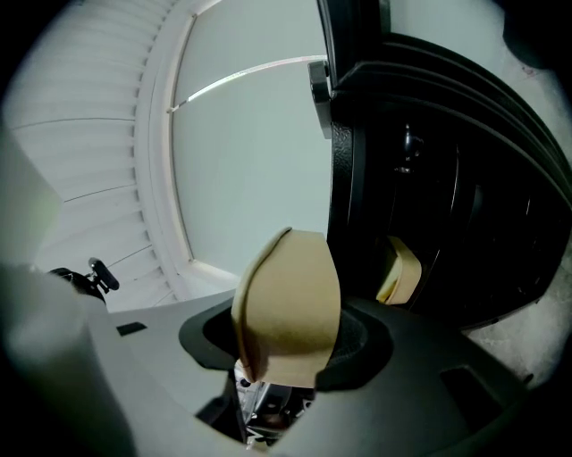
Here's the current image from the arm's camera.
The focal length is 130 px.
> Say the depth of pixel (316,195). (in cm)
Approx. 80.6 centimetres
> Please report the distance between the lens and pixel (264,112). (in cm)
Approx. 71.7 centimetres
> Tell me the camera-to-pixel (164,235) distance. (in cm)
Approx. 116.8 centimetres
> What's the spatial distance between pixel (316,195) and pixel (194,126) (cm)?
Approx. 119.3 centimetres
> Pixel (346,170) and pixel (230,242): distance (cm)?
Approx. 117.8 centimetres
